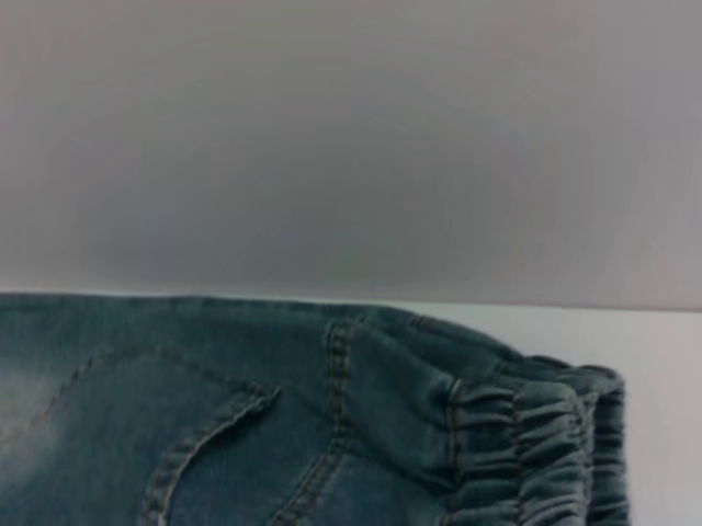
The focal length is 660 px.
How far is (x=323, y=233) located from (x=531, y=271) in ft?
0.364

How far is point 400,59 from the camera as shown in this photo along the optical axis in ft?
0.955

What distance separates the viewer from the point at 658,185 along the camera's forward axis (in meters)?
0.301

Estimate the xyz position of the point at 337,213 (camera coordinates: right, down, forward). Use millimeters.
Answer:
(-11, -27, 348)

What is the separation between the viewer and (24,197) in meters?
0.396

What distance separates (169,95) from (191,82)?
1.5 centimetres

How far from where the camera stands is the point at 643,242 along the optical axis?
1.045 feet

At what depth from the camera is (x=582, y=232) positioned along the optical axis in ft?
1.059

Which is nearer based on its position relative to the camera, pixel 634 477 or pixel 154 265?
pixel 634 477

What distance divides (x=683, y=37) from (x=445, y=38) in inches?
3.67

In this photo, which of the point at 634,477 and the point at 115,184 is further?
the point at 115,184

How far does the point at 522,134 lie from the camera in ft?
0.985

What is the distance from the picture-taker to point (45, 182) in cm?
38.3

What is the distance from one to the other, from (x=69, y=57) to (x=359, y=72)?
145mm

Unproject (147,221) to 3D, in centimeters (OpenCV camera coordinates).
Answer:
(-12.1, -2.5, 38.3)

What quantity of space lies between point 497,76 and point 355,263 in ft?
0.419

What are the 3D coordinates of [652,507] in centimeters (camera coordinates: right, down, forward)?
(10.1, 8.4, 23.2)

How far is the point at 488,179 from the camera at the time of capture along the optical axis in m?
0.317

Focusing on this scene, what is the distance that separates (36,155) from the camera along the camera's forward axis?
37.2cm

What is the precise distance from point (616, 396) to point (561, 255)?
9.1cm
